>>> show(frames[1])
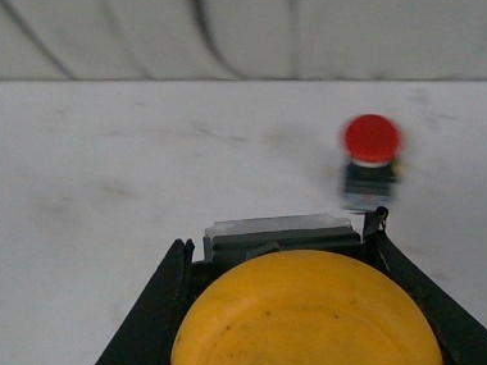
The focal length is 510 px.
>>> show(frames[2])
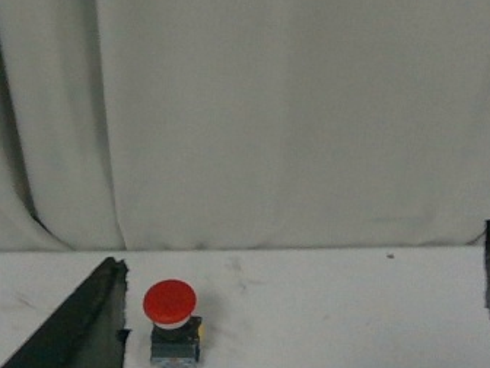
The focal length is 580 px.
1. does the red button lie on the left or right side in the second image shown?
left
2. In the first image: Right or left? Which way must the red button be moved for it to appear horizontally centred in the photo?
left
